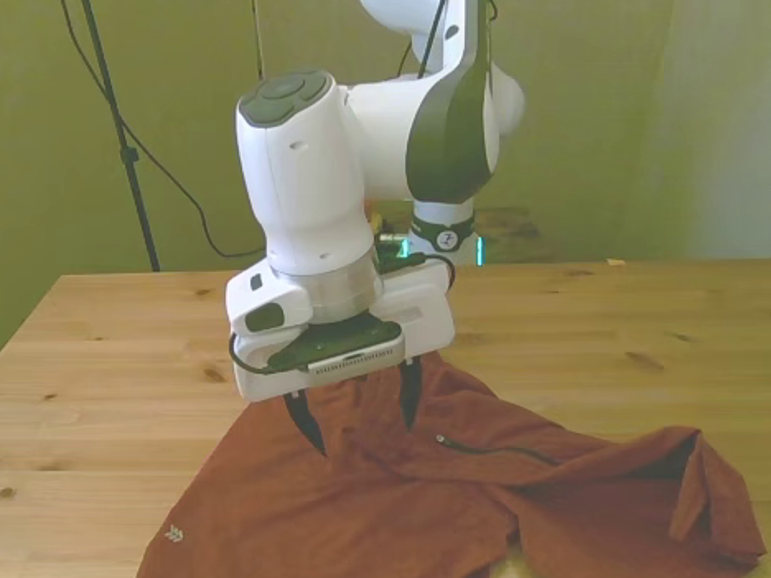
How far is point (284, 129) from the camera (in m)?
0.431
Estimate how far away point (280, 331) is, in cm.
52.8
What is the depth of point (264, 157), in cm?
44.3
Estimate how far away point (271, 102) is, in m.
0.438
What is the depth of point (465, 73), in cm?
49.5
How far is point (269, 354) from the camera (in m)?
0.553
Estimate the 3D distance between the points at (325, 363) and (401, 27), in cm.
34.7
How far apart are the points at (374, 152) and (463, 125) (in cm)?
7.1
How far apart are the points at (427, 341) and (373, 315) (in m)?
0.060
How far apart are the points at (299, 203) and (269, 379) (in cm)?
17.7
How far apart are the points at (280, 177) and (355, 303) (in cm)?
12.1
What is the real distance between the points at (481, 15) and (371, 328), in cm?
28.2
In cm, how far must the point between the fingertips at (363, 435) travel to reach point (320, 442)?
4.7
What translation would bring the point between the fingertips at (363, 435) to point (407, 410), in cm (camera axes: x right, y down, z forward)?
4.3, -2.8, -2.1
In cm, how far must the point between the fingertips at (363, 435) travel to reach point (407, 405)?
5.9
